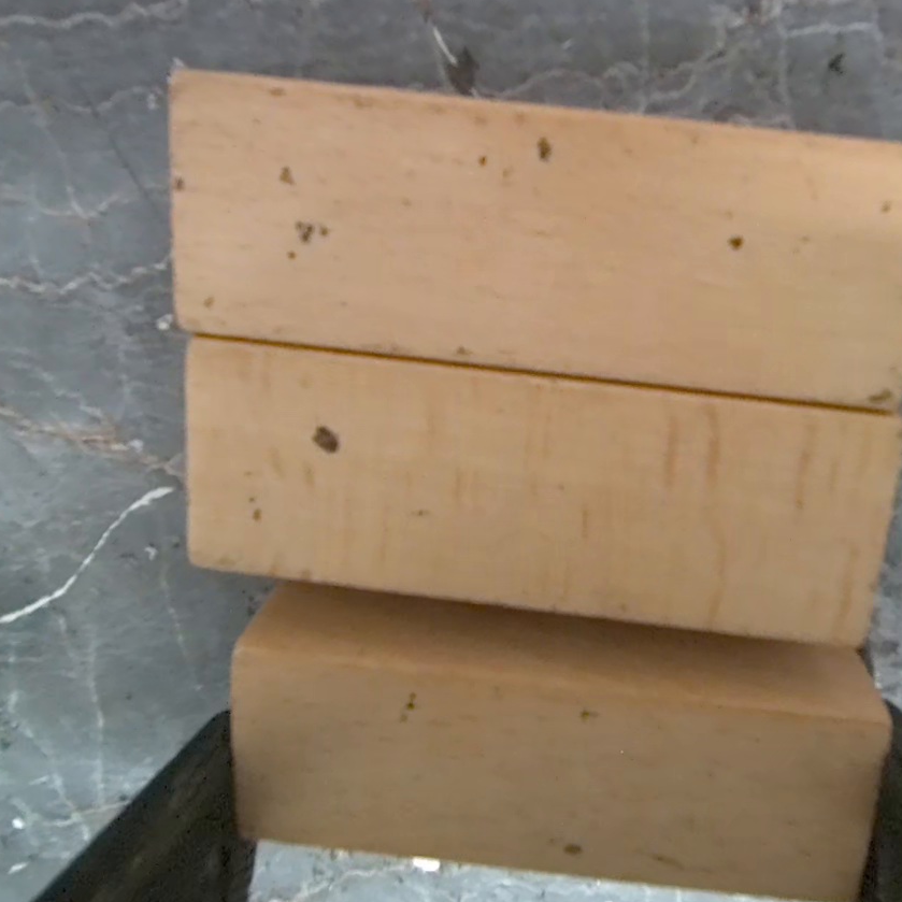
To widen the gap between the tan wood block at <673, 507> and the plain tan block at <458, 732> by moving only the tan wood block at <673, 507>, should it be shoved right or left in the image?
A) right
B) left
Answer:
A)
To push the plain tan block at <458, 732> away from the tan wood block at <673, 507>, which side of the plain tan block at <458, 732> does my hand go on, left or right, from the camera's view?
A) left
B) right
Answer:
B)
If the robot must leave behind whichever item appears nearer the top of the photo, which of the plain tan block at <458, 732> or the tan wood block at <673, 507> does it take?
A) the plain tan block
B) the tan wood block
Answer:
A)
